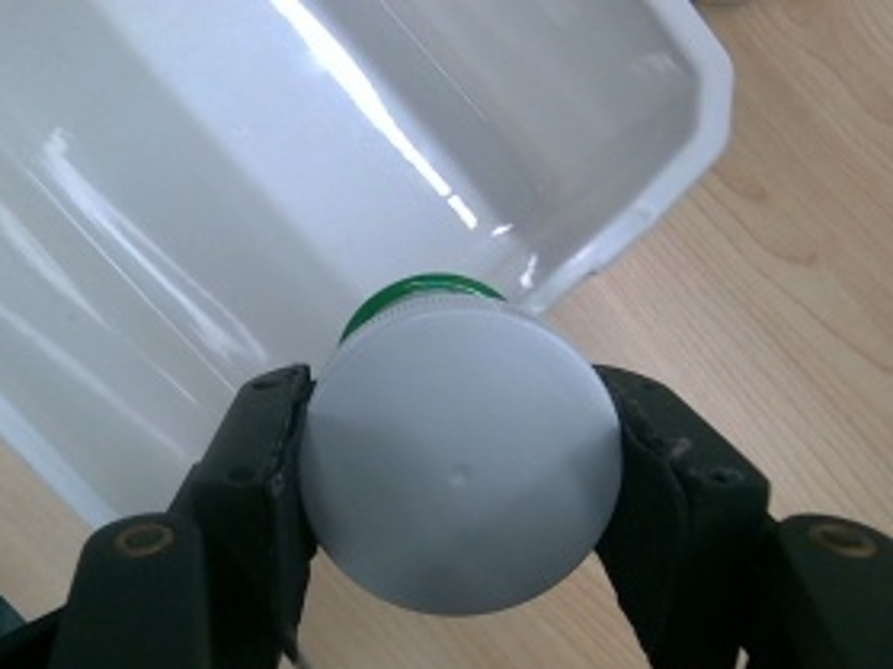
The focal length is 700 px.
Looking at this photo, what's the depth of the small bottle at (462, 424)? Roughly 8.6 cm from the viewpoint.
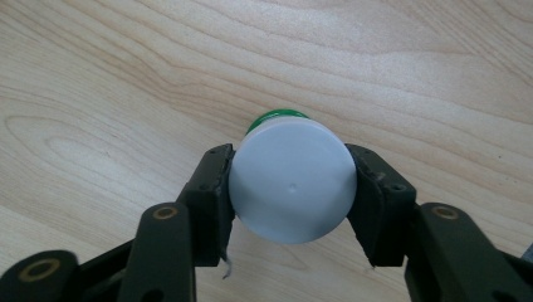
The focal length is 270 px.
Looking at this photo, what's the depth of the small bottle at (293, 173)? Roughly 8.3 cm from the viewpoint.
